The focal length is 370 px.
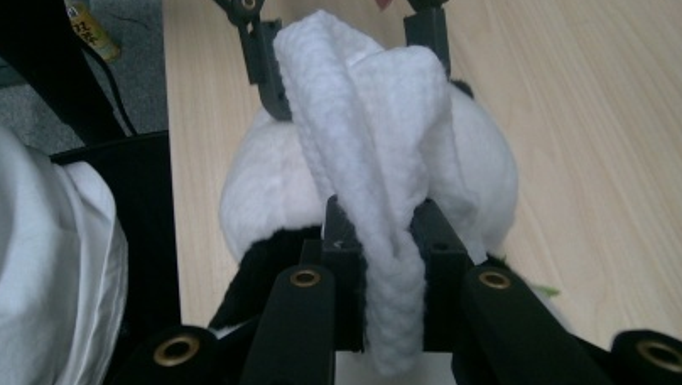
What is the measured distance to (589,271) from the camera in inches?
8.76

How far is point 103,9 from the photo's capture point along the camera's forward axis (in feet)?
3.846

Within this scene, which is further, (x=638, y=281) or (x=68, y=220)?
(x=68, y=220)

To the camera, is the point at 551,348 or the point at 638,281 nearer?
the point at 551,348

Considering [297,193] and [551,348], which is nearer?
[551,348]

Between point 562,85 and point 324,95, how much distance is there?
256mm

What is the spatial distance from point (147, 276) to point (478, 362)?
0.326 meters

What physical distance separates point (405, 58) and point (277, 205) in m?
0.058

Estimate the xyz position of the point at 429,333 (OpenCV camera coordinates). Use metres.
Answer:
(0.019, 0.030, 0.078)

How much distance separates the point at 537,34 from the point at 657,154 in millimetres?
123

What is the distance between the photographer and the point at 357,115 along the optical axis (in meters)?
0.088

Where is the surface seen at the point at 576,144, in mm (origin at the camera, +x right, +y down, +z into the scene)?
(163, -33, 253)

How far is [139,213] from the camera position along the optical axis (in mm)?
339

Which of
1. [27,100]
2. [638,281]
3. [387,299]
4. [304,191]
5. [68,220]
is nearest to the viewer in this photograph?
[387,299]

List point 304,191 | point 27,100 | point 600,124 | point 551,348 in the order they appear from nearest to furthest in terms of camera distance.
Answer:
point 551,348
point 304,191
point 600,124
point 27,100

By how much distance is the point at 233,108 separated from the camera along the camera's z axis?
0.265 metres

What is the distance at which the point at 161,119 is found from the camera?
3.338 feet

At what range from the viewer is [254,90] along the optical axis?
0.270 meters

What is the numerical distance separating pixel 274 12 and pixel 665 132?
304 millimetres

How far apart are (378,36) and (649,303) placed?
25.2cm

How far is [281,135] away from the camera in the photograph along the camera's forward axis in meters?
0.139

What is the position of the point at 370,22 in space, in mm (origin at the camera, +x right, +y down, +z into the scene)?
(24, -136, 292)

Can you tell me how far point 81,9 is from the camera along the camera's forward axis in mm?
956
